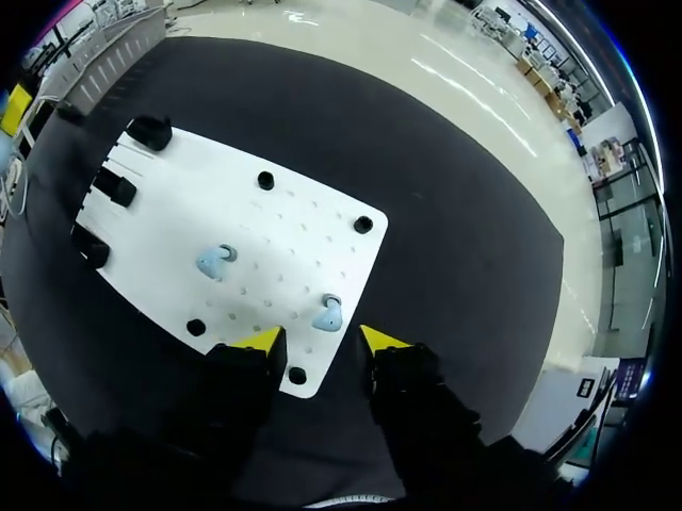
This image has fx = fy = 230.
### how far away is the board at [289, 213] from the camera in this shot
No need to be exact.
Approximately 17 centimeters.

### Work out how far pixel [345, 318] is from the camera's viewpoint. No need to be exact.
Approximately 16 centimeters.

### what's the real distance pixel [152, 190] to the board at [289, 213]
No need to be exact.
Approximately 13 centimeters.

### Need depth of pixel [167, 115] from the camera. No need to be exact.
Approximately 16 centimeters.

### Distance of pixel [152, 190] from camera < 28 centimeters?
Yes.

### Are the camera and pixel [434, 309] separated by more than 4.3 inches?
Yes.

